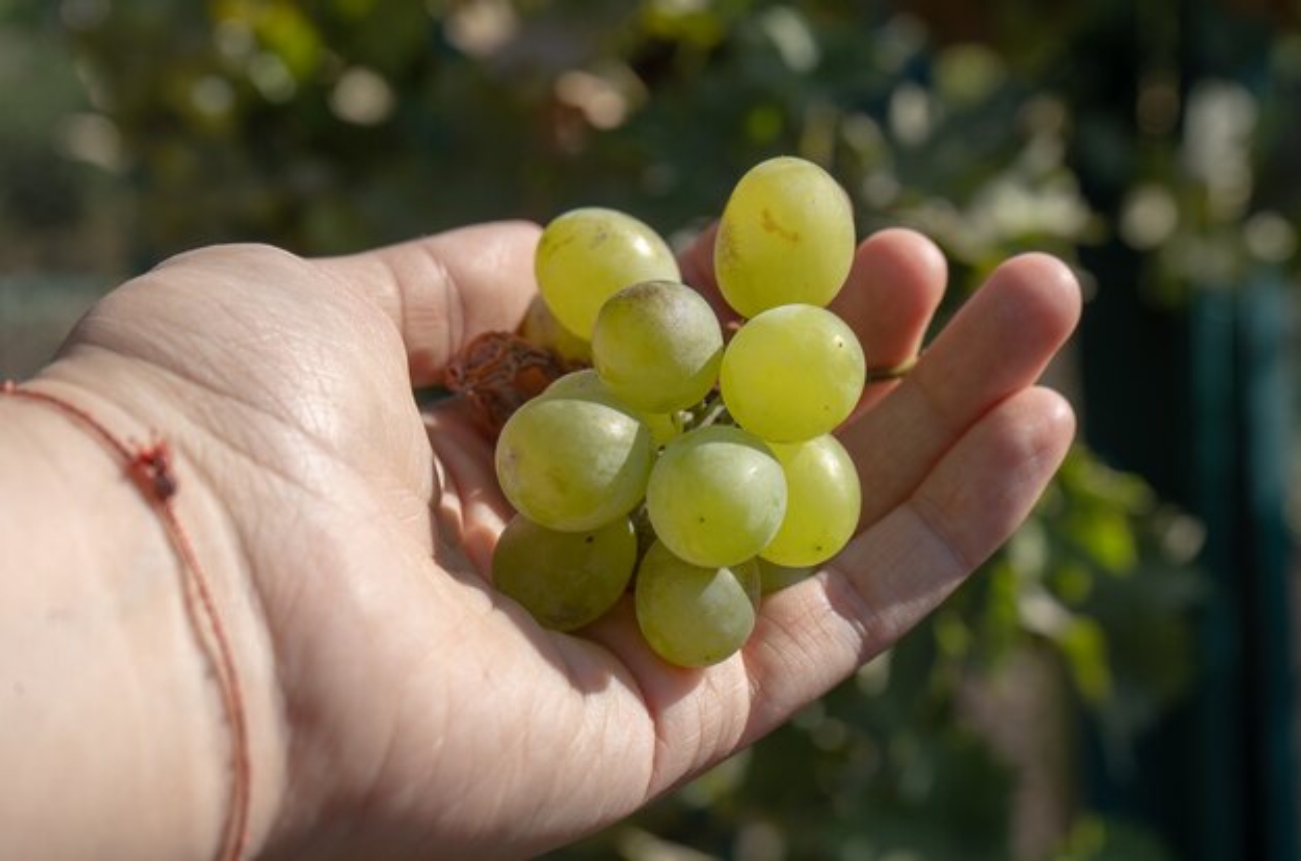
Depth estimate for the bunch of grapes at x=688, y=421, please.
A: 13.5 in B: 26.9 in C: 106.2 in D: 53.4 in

A

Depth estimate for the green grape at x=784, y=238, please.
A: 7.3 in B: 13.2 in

B

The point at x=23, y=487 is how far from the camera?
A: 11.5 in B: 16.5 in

A

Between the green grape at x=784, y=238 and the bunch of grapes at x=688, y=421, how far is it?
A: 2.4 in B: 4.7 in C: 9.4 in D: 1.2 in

D

